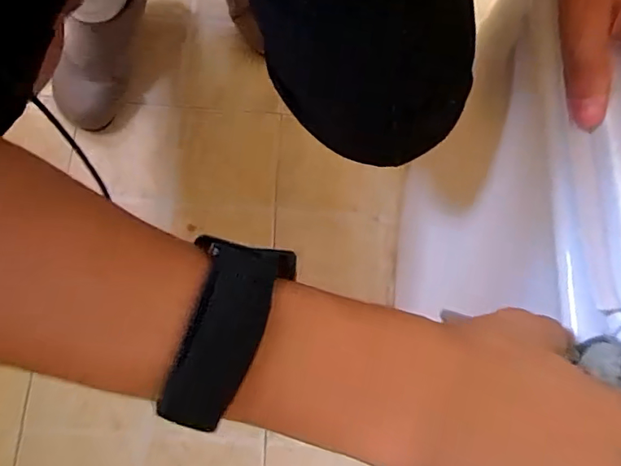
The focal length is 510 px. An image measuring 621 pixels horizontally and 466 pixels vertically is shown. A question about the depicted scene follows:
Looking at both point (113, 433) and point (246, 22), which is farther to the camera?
point (246, 22)

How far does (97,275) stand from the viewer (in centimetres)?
17.1

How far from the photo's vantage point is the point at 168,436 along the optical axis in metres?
0.658

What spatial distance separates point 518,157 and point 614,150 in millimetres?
88

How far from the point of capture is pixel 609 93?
0.298 m

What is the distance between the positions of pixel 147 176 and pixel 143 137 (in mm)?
68

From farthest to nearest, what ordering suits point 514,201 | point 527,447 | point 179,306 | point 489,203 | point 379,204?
point 379,204, point 489,203, point 514,201, point 527,447, point 179,306

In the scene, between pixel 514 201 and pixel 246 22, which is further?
pixel 246 22

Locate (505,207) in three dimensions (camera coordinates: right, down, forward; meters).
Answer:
(0.146, -0.021, 0.406)

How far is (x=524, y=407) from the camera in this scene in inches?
8.93

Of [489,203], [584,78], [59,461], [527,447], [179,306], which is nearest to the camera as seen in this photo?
[179,306]

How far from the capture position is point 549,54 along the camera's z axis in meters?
0.335

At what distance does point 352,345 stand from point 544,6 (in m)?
0.288

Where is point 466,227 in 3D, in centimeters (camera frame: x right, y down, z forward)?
(13.9, -0.7, 47.9)

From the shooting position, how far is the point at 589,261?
0.993 feet

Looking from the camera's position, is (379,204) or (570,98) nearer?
(570,98)

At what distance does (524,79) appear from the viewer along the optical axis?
369 mm

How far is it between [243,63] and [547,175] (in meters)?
0.555

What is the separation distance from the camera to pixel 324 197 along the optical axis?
2.449 ft

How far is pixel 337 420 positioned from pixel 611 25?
25.9cm

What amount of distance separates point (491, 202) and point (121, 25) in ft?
1.813

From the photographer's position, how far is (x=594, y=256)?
0.985 ft

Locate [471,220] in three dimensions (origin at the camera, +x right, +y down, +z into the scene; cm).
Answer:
(13.9, -1.3, 46.6)
